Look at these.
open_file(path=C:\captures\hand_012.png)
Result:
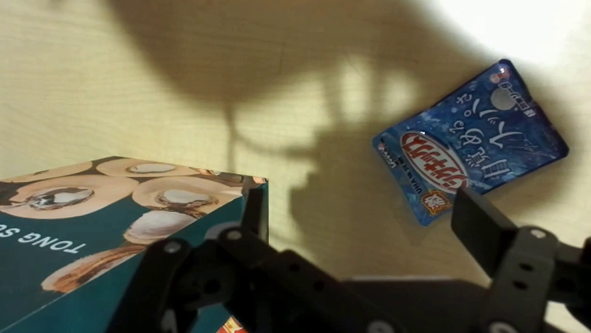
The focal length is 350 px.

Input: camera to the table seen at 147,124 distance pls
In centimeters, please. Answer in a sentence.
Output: It's about 40.2 cm away.
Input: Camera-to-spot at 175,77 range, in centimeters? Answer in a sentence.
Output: The camera is 37.3 cm from the spot at 175,77.
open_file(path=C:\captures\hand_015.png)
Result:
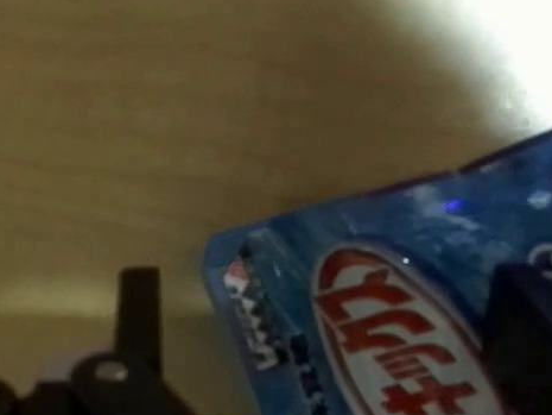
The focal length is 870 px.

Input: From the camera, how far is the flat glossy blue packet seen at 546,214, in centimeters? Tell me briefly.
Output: 19.1 cm.
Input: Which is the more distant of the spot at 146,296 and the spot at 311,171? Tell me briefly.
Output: The spot at 311,171, by depth.
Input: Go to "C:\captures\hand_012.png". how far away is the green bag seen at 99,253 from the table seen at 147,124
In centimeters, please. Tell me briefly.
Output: approx 23.4 cm
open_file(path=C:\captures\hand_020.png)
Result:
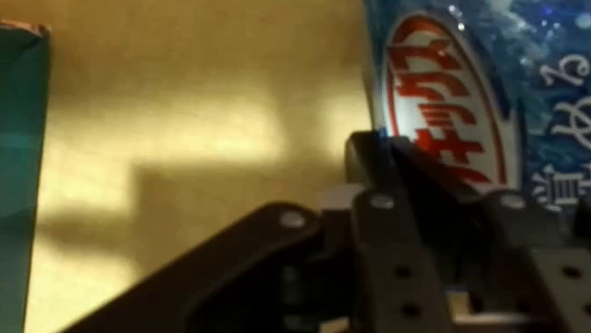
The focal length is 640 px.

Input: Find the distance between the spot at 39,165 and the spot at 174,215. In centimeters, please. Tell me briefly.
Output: About 4.8 cm, straight-line.
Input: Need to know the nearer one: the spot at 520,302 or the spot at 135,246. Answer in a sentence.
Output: The spot at 520,302 is closer to the camera.
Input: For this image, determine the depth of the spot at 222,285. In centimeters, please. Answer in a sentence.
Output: The spot at 222,285 sits about 10.2 cm away.
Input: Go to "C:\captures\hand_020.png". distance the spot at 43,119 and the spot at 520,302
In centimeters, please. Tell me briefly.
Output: Close to 16.1 cm.
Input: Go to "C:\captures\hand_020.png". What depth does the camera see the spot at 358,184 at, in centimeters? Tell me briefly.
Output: Approximately 15.4 cm.
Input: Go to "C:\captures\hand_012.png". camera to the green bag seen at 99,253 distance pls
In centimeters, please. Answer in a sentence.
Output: It's about 19.8 cm away.
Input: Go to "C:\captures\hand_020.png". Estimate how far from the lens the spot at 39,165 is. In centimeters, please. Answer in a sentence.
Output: It's about 20.8 cm away.
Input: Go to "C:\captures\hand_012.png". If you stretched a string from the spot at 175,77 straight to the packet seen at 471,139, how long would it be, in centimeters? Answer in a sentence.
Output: It's about 29.3 cm.
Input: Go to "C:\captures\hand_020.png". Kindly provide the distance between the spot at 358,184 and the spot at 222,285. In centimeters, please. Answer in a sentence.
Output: I'd say 6.0 cm.
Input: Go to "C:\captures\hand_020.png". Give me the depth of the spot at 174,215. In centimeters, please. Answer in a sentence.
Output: It's roughly 20.4 cm from the lens.
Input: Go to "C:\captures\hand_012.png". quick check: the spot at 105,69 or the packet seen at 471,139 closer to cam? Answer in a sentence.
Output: Pretty sure it's the packet seen at 471,139.
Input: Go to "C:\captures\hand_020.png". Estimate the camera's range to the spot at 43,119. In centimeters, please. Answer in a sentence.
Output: It's roughly 20.5 cm from the lens.
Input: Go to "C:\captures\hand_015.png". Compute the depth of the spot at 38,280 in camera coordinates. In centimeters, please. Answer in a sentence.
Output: The camera is 20.0 cm from the spot at 38,280.
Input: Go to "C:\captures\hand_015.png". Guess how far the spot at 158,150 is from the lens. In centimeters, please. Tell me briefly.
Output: 19.9 cm, roughly.
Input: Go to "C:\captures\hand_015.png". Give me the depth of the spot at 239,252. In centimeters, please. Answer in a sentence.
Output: That's 19.5 cm.
